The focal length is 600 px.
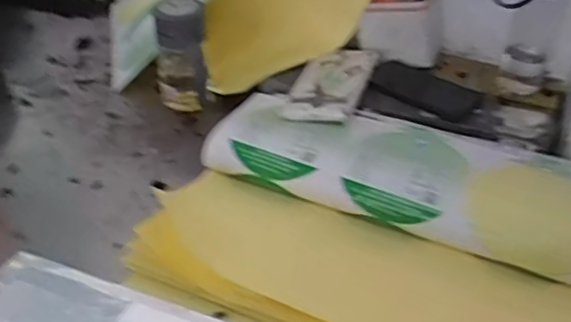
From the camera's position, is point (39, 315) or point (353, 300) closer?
point (39, 315)

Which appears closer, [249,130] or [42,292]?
[42,292]

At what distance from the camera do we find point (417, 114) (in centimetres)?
91.3

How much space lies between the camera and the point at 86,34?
1.200 m

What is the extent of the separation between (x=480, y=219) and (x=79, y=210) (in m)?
0.504

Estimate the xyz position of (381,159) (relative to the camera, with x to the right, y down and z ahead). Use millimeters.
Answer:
(129, -2, 804)

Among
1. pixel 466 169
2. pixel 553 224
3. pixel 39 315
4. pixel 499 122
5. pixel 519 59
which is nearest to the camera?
pixel 39 315

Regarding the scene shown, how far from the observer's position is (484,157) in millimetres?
807

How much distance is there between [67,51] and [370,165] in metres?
0.649

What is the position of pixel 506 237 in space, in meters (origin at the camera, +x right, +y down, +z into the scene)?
(0.257, 0.089, 0.698)

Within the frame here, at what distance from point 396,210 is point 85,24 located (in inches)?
32.28

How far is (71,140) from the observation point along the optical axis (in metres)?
0.901

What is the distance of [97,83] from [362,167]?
528 millimetres

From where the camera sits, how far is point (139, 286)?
2.189 feet

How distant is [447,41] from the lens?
3.601 ft

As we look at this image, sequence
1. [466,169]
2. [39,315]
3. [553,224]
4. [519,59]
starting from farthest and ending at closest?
[519,59] → [466,169] → [553,224] → [39,315]

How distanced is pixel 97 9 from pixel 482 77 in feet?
2.656

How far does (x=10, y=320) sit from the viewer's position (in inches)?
24.26

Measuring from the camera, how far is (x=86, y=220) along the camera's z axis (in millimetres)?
770

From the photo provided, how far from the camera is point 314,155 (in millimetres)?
780

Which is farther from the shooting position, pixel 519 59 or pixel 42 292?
pixel 519 59

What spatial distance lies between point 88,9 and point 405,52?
2.263 ft

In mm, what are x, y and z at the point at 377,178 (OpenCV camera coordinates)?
(116, 22, 757)
